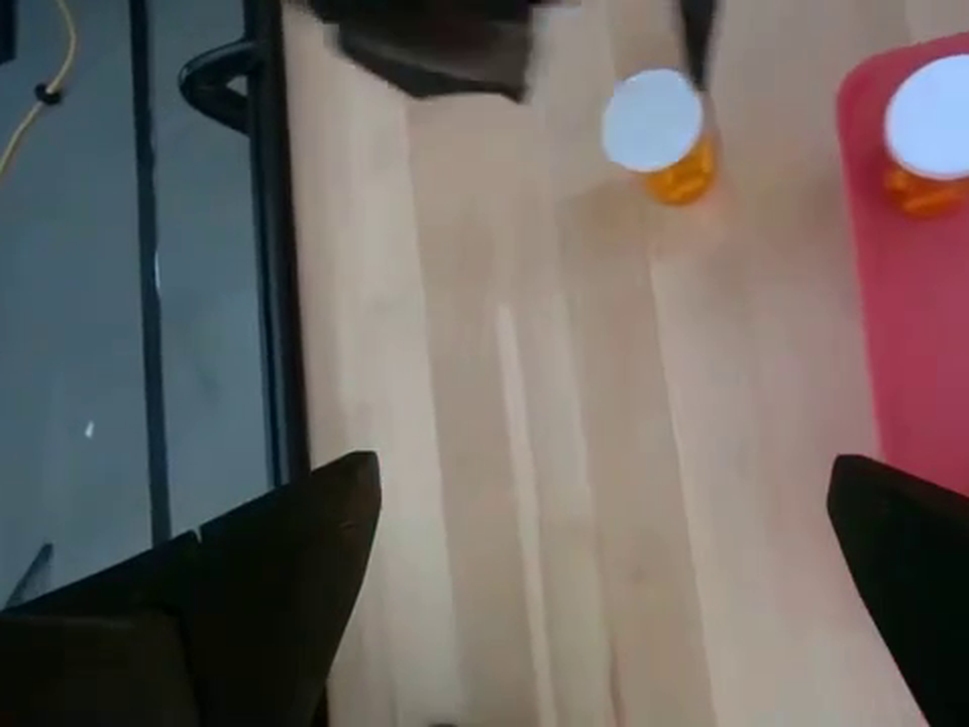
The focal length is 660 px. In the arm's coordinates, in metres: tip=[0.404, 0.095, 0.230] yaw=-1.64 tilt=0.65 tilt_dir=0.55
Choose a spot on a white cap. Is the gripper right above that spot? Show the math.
White cap: at (957, 112)
Where the gripper would land: (738, 480)
Gap right in the image ≈ 0.094 m
Gap up in the image ≈ 0.136 m
Image right, in the arm's axes = (cos(yaw), sin(yaw)) = (cos(-1.64), sin(-1.64)) = (-0.069, -0.998)
Image up, in the arm's axes = (-sin(yaw), cos(yaw)) = (0.998, -0.069)
Move = gap right × image right + gap up × image up = 0.094 × (-0.069, -0.998) + 0.136 × (0.998, -0.069) = (0.129, -0.103) m
Goal = tip + move = (0.404, 0.095) + (0.129, -0.103) = (0.533, -0.008) m
Length of the move = √(0.129² + (-0.103)²) = 0.165 m
Lined up (within 0.02 m)? 0.165 ≥ 0.02, so no
